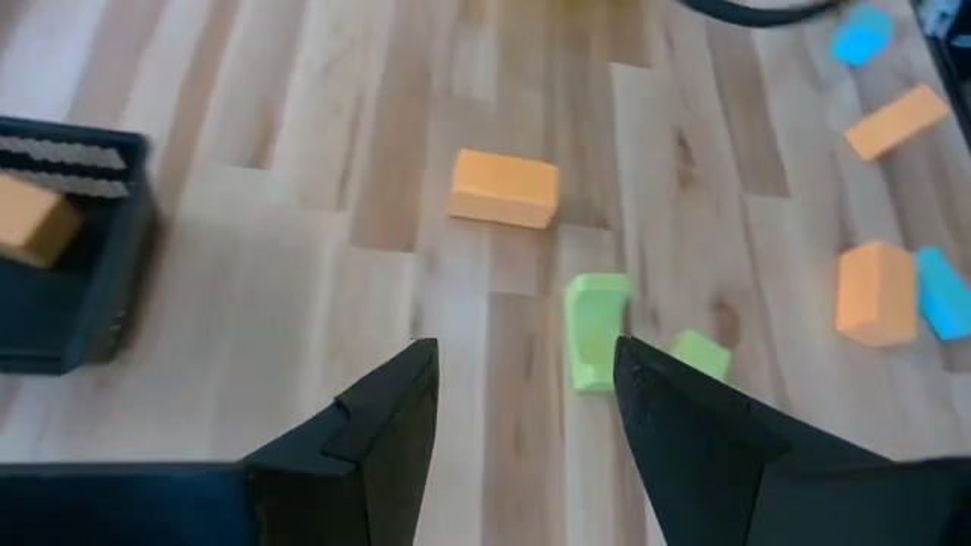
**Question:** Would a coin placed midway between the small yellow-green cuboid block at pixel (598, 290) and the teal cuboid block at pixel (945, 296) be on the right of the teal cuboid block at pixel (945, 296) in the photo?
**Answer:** no

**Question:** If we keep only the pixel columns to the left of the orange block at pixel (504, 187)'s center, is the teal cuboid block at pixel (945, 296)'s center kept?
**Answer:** no

